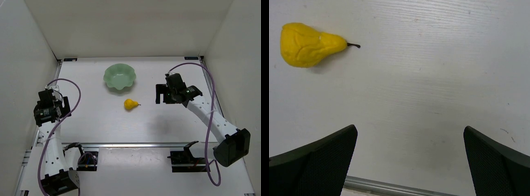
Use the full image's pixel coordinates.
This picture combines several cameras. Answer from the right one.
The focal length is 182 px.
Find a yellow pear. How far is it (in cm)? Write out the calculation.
Position in the image: (308, 44)
Endpoints: (311, 66), (323, 32)
Span in pixels = sqrt((323 - 311)**2 + (66 - 32)**2) = 36 px
True span ~ 5.4 cm
Depth = focal length * true span / span in pixels = 182 * 5.4 / 36 = 27.3 cm
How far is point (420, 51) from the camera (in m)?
0.279
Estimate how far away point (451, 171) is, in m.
0.328
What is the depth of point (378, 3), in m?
0.268
